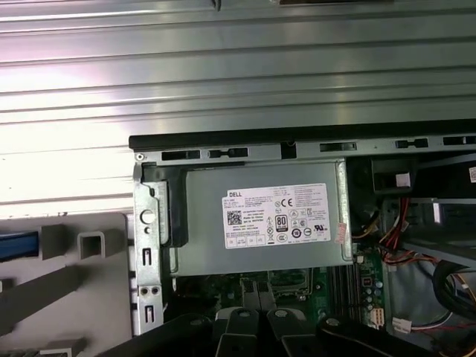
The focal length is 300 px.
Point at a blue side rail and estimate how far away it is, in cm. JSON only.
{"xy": [15, 246], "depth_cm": 29.1}
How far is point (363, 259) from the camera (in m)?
0.353
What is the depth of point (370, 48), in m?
0.389
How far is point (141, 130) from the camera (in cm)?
37.7
